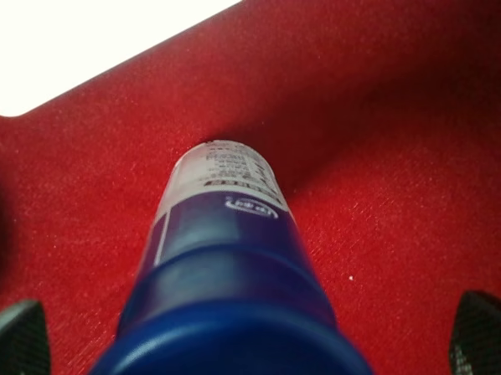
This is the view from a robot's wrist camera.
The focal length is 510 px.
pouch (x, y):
Not in the image
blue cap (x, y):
233,335
